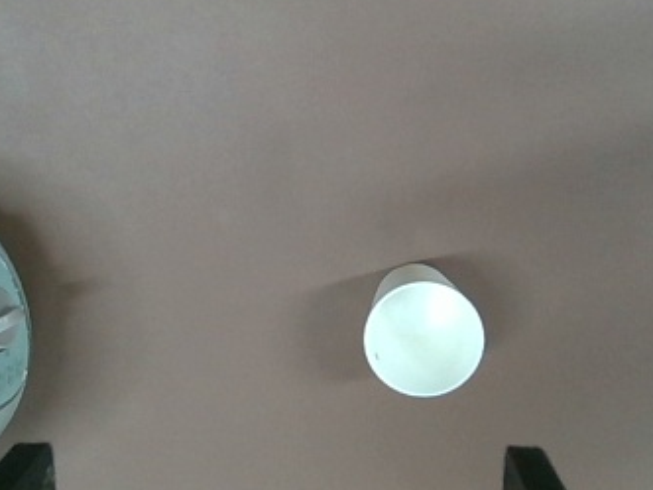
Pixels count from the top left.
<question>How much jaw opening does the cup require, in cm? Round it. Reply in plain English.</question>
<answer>From the image, the width of the cup is estimated at 8 cm.</answer>
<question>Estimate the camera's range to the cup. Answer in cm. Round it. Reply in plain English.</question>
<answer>The cup appears at a camera distance of 49 cm.</answer>
